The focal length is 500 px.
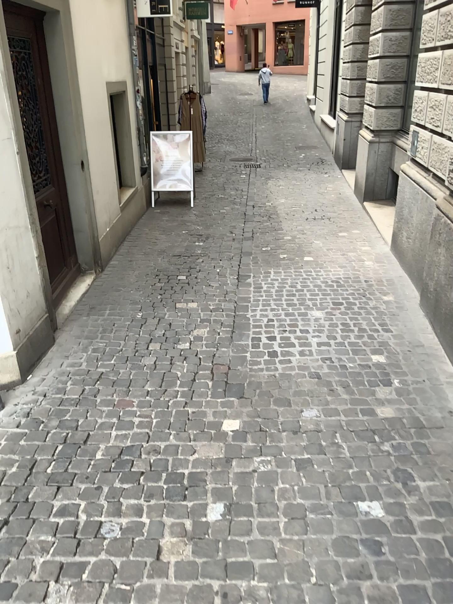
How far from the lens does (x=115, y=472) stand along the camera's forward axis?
2.38 m

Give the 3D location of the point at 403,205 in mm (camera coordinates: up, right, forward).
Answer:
(858, 1694, 4781)

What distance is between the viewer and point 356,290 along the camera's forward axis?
4.53 metres

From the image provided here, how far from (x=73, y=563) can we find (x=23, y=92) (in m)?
3.14

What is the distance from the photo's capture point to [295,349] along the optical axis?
3.55m

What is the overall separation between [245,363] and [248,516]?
4.47 ft

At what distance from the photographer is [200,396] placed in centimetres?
301

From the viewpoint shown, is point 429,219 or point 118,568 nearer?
point 118,568

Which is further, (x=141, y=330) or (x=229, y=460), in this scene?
(x=141, y=330)

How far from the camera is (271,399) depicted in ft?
9.77

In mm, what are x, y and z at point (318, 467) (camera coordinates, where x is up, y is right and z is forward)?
(-819, 444, 2395)

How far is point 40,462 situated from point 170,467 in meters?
0.63

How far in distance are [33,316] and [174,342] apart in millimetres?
1004

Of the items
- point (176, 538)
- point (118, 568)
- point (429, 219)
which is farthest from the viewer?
point (429, 219)

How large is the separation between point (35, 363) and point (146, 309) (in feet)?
3.83

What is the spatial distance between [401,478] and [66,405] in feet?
6.01

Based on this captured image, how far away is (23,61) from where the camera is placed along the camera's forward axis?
3.51 m

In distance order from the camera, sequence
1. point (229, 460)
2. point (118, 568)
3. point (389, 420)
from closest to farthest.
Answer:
point (118, 568), point (229, 460), point (389, 420)

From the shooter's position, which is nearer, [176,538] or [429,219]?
[176,538]

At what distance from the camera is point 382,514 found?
6.91ft

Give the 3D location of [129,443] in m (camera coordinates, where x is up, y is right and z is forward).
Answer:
(-0.76, -0.49, 2.58)

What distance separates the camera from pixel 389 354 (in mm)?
3447

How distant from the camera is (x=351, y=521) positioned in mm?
2070
